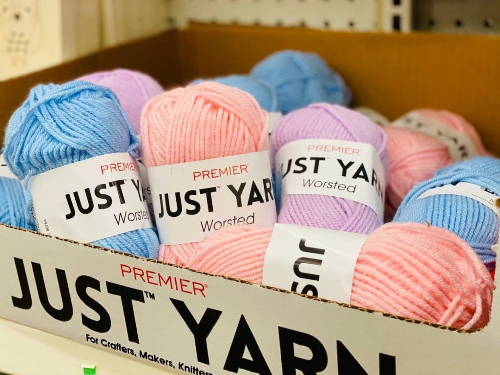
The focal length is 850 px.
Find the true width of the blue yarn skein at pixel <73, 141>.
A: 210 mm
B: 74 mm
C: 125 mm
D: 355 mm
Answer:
B: 74 mm
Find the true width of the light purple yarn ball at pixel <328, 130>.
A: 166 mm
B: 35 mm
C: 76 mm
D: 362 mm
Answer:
C: 76 mm
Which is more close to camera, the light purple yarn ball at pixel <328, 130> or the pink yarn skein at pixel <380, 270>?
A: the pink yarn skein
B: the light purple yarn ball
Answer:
A: the pink yarn skein
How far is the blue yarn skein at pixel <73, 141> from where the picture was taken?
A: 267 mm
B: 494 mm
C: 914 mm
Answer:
B: 494 mm
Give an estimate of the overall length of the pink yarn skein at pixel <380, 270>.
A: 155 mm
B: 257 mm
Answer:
A: 155 mm
